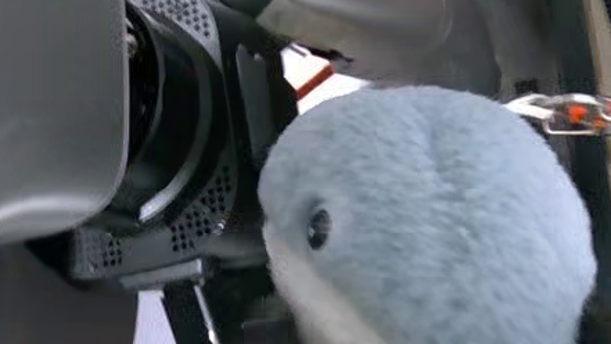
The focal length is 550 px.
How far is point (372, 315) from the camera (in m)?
0.074
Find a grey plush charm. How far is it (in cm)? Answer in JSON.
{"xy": [434, 283], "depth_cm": 7.1}
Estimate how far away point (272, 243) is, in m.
0.086
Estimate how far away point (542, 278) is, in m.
0.076
